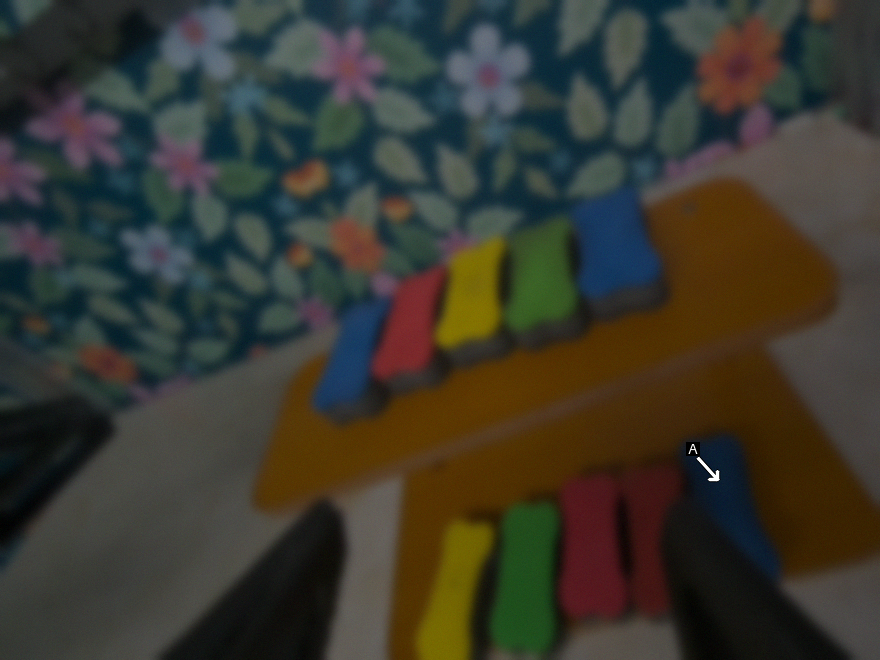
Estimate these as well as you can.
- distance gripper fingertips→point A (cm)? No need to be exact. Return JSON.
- {"answer_cm": 20}
